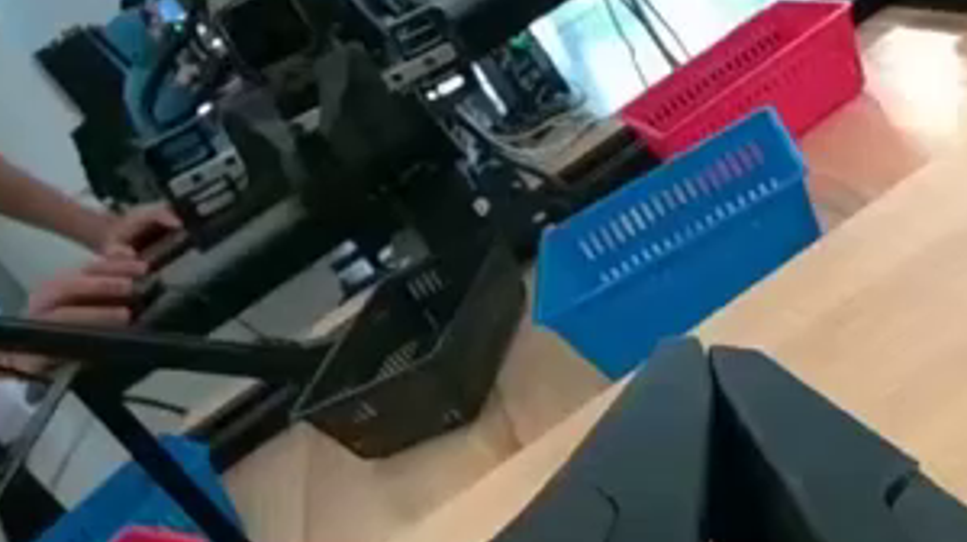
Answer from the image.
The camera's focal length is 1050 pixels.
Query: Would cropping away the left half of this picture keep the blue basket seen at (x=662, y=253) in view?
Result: yes
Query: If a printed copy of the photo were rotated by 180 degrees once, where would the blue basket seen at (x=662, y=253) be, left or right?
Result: left
